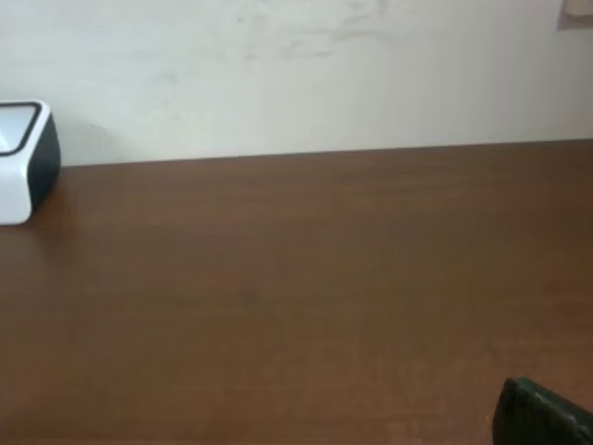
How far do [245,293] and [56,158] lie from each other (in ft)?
1.020

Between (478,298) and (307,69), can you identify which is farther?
(307,69)

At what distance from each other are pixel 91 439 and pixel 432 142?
0.504 meters

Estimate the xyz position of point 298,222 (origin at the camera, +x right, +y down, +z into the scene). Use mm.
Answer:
(0, 0, 497)

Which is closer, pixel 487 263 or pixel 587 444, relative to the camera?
pixel 587 444

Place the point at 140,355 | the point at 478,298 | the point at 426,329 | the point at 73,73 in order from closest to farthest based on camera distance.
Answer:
the point at 140,355
the point at 426,329
the point at 478,298
the point at 73,73

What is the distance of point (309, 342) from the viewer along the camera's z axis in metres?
0.360

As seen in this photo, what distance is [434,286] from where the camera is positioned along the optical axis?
414 millimetres

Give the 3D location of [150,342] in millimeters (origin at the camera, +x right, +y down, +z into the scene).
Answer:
(-100, 82, 356)

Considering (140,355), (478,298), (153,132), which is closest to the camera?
(140,355)

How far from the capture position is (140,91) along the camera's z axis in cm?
58.2

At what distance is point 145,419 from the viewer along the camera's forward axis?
30.1 centimetres

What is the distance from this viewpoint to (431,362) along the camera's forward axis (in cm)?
34.8

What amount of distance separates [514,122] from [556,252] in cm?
24.3

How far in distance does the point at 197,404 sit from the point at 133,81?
0.394 metres

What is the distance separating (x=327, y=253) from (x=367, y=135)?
0.762 feet

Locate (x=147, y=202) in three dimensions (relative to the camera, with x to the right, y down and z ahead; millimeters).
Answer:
(-153, -20, 529)

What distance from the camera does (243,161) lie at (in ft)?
2.028

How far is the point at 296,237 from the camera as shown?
0.474m

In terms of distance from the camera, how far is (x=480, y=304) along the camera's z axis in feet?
1.305

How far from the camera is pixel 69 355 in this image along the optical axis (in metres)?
0.343

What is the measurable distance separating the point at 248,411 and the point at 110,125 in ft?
1.344

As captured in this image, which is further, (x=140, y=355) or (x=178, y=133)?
(x=178, y=133)
